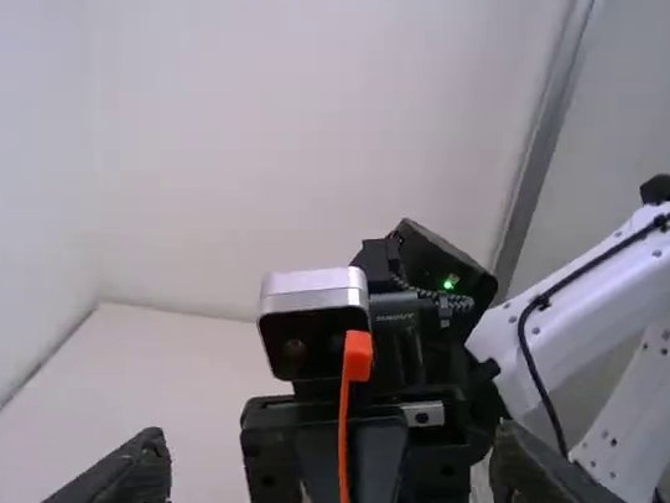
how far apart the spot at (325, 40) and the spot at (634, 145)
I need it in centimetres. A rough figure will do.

57 cm

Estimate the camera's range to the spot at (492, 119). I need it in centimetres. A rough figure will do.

86 cm

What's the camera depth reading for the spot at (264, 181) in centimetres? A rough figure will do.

90 cm

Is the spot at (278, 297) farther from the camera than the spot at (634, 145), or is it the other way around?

the spot at (634, 145)

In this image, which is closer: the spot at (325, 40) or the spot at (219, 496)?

the spot at (219, 496)

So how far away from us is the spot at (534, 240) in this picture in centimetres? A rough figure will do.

92 cm

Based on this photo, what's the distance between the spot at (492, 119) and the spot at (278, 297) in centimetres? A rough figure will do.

78 cm

